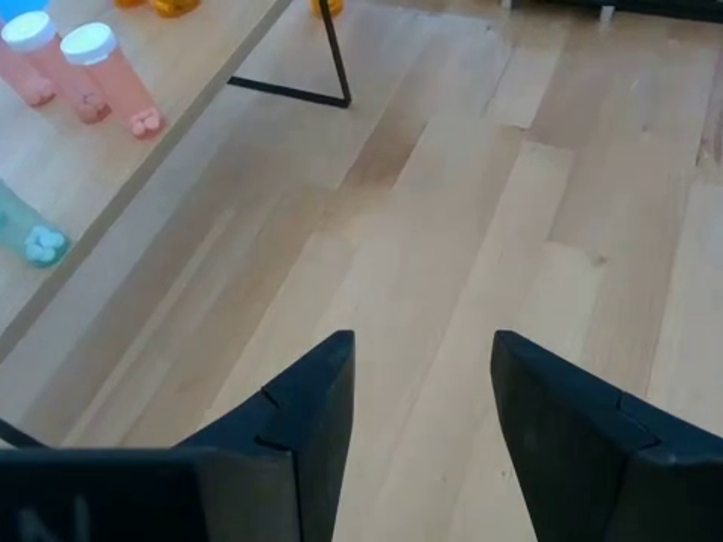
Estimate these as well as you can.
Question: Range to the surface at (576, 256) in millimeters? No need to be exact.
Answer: Approx. 378 mm

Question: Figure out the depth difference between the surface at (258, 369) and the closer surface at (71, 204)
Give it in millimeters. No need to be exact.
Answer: Approx. 90 mm

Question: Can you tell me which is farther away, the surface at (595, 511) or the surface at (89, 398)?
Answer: The surface at (89, 398)

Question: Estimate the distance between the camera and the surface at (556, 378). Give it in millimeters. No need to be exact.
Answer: Approx. 80 mm

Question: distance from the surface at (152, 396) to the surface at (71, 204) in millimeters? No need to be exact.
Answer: Approx. 165 mm

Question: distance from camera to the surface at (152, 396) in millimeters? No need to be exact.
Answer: Approx. 380 mm

